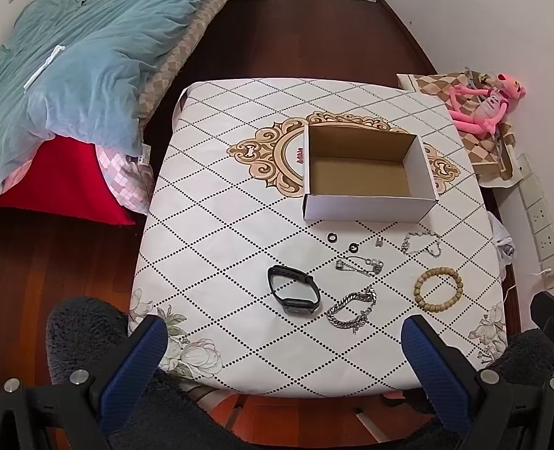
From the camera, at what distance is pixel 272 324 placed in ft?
1.107

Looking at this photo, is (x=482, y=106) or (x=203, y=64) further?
(x=203, y=64)

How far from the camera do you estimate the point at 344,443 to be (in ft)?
1.945

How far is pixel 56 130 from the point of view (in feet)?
1.295

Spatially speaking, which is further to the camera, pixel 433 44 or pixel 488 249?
pixel 433 44

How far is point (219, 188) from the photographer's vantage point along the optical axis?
424mm

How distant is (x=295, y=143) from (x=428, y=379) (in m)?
0.427

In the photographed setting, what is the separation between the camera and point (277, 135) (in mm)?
470

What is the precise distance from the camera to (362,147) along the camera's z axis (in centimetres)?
41.8

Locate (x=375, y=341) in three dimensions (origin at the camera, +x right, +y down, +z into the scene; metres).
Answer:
(0.125, 0.149, 0.322)

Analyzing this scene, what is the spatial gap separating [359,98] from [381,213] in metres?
0.278

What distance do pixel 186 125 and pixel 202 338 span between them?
0.374 metres

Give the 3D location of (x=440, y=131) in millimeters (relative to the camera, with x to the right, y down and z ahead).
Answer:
(328, -193, 478)

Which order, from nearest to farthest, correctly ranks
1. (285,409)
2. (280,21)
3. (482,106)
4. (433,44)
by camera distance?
(285,409), (482,106), (433,44), (280,21)

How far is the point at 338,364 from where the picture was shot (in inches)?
12.28

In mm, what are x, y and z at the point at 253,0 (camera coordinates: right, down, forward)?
(-201, -1823, 1746)

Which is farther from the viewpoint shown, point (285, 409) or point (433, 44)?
point (433, 44)

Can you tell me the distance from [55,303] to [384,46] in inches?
83.30

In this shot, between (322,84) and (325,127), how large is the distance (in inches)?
8.46

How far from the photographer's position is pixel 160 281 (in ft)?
1.190

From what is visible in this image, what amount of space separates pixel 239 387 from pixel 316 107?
0.482m

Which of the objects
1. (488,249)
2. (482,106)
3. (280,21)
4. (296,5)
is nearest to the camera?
(488,249)

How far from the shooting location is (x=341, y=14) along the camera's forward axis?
5.284 feet
